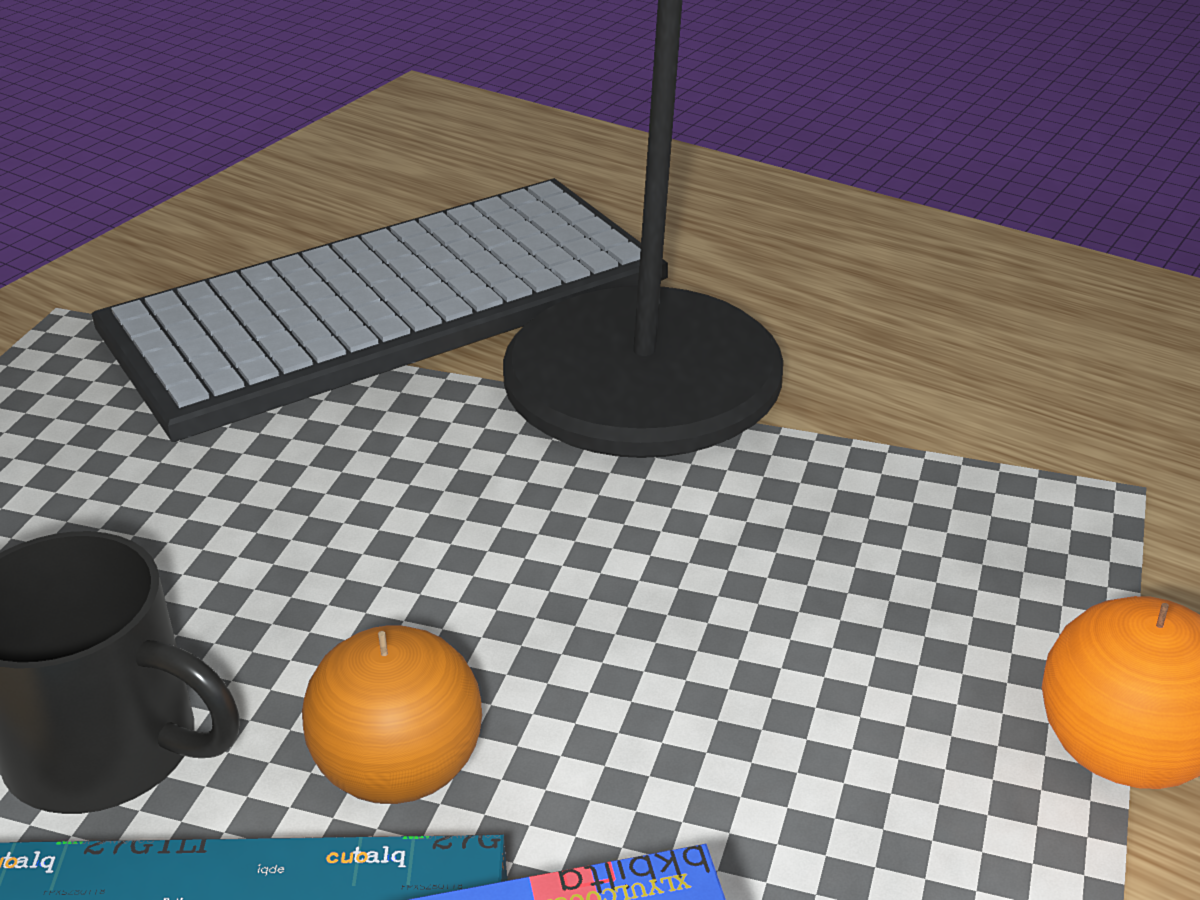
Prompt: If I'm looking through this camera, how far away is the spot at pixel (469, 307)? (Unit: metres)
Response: 0.85 metres

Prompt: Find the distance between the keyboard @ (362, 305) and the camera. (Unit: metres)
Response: 0.86 metres

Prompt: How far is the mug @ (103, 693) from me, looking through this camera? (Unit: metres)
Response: 0.56 metres

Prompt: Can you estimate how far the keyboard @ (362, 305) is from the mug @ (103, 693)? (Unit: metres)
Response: 0.35 metres

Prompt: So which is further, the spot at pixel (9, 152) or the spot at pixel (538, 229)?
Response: The spot at pixel (9, 152)

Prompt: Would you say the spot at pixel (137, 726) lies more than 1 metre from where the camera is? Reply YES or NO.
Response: NO

